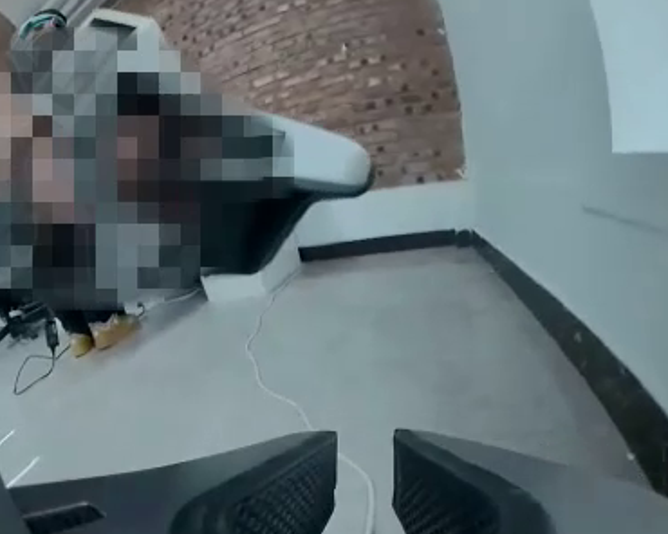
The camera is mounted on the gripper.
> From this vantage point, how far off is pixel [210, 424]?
Roughly 0.468 m
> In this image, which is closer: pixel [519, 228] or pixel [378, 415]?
Pixel [378, 415]
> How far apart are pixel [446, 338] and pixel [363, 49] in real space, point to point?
Roughly 1.451 m
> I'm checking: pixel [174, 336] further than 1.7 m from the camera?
Nope
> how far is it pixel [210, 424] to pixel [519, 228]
Roughly 0.893 m
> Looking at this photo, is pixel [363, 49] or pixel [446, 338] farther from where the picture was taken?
Pixel [363, 49]
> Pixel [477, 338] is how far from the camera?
Roughly 0.552 m
